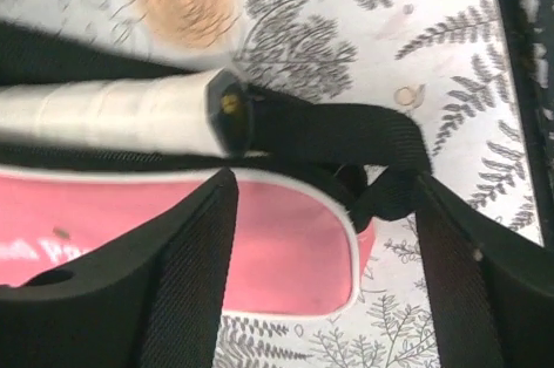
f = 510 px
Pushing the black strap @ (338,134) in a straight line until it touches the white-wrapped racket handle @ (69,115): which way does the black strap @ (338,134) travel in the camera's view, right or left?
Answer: Left
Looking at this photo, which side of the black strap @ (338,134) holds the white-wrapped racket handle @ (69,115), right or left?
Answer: Left
